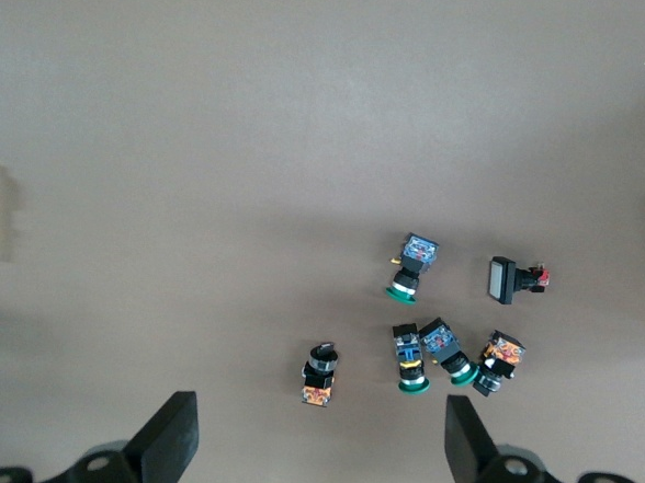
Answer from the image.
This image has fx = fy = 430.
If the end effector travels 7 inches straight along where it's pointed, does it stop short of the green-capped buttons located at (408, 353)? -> Yep
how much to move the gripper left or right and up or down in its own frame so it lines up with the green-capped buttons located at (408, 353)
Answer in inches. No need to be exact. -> Right: 3 inches, down: 4 inches
